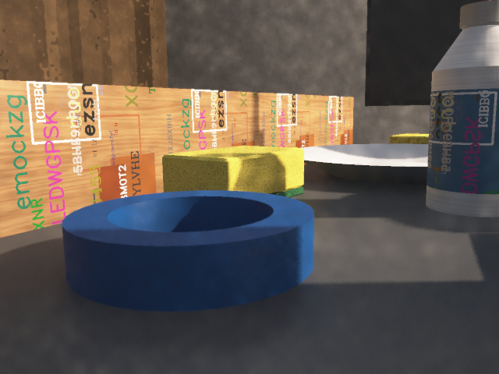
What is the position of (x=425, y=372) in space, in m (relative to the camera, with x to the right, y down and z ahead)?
(0.047, 0.050, 0.123)

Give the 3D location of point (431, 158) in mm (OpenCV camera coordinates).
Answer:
(126, -20, 320)

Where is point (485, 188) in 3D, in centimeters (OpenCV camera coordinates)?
(15.0, 0.1, 29.3)

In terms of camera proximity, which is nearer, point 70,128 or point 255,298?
point 255,298

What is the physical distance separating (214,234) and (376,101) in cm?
93.5

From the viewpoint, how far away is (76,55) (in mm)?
3209

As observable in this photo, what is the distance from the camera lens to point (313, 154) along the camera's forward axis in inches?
22.29

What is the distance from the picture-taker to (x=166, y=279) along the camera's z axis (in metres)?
0.16

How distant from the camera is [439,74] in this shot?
30.6 centimetres

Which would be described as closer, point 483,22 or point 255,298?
point 255,298

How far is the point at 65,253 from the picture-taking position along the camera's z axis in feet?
0.62

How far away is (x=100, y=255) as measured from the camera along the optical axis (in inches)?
6.56

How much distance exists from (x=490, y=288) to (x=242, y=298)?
0.10m

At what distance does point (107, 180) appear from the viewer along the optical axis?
2.524 feet

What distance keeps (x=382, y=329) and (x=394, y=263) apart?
6.8cm

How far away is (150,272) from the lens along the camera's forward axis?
16.1 cm

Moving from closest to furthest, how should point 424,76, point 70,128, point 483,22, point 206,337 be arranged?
point 206,337
point 483,22
point 70,128
point 424,76

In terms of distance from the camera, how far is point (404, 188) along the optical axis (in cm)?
40.9

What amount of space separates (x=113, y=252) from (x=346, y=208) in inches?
7.98

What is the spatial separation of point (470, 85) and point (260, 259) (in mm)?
201

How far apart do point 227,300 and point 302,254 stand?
0.130ft

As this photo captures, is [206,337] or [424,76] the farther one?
[424,76]

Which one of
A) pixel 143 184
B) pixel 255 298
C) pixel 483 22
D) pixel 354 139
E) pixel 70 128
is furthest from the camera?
pixel 354 139
